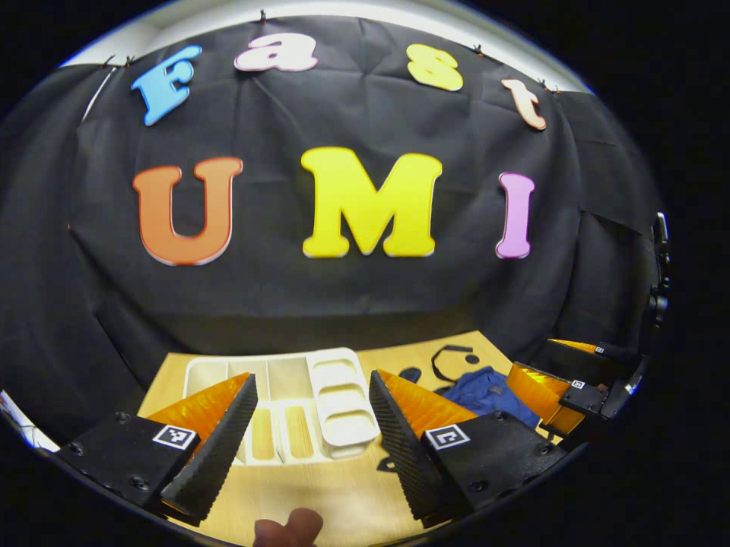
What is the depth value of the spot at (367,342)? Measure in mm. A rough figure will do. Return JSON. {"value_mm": 708}
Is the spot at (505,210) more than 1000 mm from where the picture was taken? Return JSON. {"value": false}
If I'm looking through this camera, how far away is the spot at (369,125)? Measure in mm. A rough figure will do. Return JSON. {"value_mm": 455}
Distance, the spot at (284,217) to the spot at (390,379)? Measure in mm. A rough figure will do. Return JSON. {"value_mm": 476}
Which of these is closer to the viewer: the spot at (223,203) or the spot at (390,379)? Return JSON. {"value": "spot at (390,379)"}
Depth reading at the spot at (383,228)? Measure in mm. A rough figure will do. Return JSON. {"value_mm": 561}
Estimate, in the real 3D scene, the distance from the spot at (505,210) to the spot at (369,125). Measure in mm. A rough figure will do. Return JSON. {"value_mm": 475}
